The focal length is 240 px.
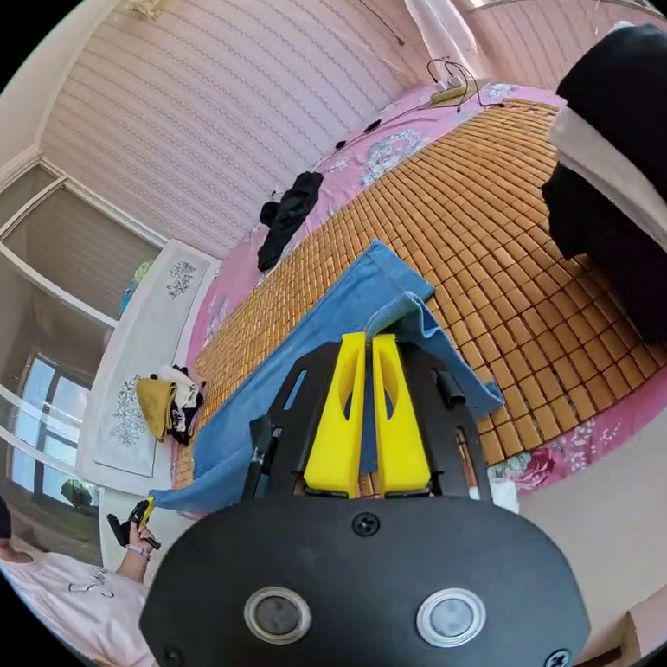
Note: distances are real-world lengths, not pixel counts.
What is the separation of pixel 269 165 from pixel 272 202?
537 mm

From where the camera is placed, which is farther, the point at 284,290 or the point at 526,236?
the point at 284,290

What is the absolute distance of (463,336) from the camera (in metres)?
0.31

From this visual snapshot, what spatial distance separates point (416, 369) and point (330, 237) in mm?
736

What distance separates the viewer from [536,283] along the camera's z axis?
10.16 inches

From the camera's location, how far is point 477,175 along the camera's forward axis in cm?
40.7

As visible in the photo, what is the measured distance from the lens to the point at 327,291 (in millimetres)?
609

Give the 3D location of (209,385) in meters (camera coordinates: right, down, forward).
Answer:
(-0.556, 0.227, 1.005)

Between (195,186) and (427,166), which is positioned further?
(195,186)

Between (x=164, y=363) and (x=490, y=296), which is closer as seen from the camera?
(x=490, y=296)

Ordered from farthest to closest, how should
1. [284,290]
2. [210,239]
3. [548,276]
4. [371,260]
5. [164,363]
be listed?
1. [210,239]
2. [164,363]
3. [284,290]
4. [371,260]
5. [548,276]

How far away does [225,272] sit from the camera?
1.75 m

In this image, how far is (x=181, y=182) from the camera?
1.48 metres

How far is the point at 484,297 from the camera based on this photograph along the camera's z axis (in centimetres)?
31.0

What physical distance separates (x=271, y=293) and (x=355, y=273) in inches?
17.77

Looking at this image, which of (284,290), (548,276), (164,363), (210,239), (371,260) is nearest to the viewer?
(548,276)

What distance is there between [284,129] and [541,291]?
1840 mm

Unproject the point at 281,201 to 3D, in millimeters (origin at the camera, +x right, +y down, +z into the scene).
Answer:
(-288, -686, 1158)

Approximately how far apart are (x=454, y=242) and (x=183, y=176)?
202.2cm

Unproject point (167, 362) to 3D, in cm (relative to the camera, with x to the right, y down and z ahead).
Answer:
(-106.9, 17.8, 136.6)

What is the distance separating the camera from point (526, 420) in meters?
0.21

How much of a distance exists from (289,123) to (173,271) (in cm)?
137.1

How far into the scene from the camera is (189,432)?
954 millimetres
